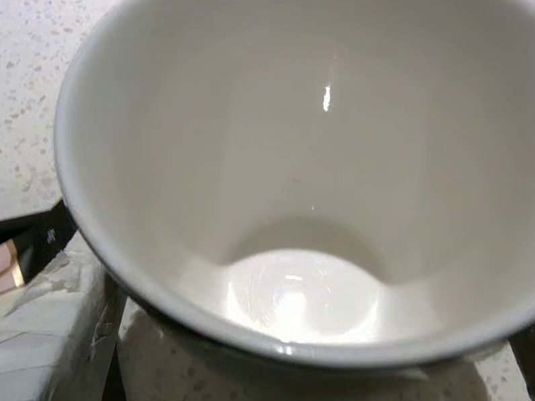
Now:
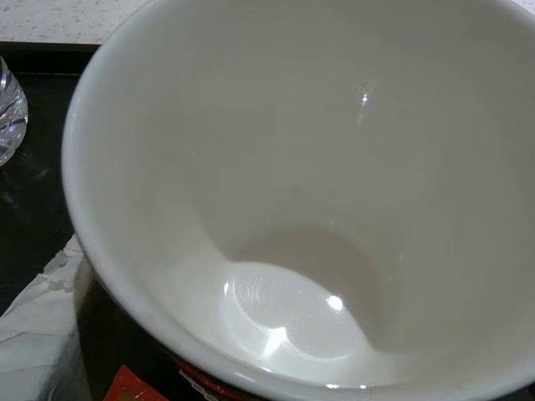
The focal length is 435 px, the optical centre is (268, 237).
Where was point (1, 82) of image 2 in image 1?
out of view
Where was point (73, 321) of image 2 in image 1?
on the gripper
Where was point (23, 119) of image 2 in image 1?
out of view
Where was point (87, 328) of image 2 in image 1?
on the gripper
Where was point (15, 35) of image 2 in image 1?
out of view
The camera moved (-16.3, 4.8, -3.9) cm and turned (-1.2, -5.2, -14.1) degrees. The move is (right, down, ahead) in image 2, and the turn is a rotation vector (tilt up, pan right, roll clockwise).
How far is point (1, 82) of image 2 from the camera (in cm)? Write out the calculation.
Match in image 1: out of view, so can't triangulate
Depth ≈ 16.1 cm
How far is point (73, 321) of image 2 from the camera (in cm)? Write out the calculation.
Match in image 1: it moves with the camera, so can't triangulate
Depth ≈ 7.5 cm
